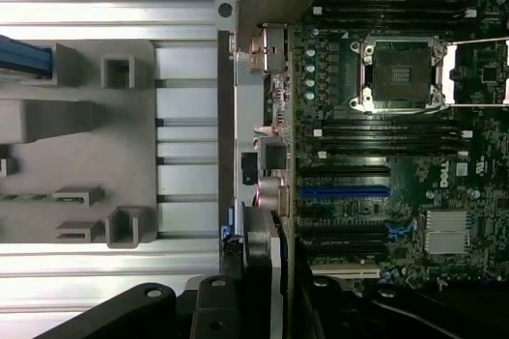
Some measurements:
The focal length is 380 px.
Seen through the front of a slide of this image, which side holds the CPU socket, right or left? Right.
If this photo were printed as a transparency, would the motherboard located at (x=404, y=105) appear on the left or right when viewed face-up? Right.
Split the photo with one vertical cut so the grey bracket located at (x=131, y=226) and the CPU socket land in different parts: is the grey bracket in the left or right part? Left.
